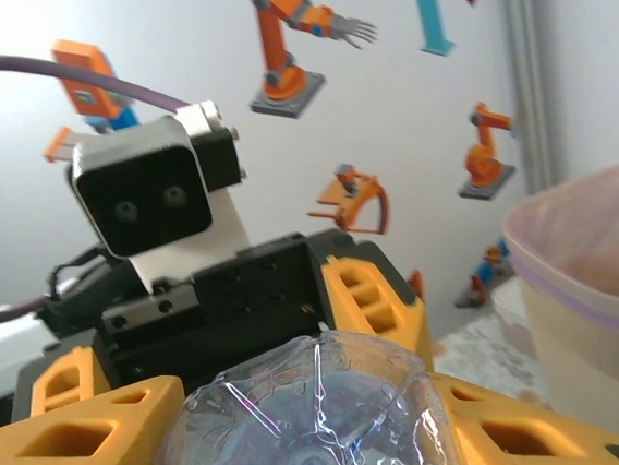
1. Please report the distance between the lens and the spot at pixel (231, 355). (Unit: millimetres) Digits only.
198
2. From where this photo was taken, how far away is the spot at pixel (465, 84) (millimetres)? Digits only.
751
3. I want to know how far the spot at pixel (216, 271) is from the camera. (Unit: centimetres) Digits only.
18.6
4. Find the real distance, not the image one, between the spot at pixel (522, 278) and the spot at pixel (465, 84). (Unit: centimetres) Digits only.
41.3
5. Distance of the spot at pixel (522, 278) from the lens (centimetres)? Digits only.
47.6
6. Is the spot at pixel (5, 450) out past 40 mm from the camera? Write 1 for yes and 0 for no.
1
